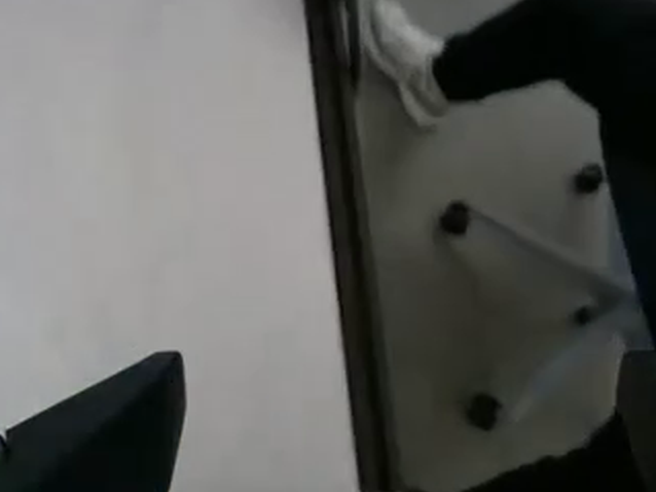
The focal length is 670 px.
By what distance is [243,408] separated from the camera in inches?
12.06

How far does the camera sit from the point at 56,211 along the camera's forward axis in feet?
0.99

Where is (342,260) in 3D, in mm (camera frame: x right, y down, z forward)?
(8, 8, 353)

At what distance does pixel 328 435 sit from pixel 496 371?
59.7 cm

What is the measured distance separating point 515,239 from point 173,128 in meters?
0.71

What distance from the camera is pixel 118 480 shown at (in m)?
0.08

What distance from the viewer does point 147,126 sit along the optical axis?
0.33 m

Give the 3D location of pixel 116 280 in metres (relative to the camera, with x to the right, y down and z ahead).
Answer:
(-0.095, 0.016, 0.302)

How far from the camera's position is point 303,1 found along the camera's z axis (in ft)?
1.31

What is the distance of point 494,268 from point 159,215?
68.3cm

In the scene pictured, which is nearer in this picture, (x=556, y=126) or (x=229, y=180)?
(x=229, y=180)

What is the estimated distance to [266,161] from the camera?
0.35 metres

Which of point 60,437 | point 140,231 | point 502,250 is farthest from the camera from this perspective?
point 502,250

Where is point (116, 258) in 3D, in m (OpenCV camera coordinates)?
(-0.096, 0.006, 0.305)

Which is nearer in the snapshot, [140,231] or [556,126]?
[140,231]

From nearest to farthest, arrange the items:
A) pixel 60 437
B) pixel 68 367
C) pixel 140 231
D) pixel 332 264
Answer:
pixel 60 437 → pixel 68 367 → pixel 140 231 → pixel 332 264

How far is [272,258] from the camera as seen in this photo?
33.7 centimetres

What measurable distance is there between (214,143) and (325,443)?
0.526ft

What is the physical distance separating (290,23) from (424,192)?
55.2 cm

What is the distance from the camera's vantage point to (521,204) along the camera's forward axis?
985mm

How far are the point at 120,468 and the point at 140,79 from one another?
0.946 ft

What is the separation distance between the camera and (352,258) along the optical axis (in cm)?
35.7

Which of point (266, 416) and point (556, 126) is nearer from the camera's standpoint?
point (266, 416)
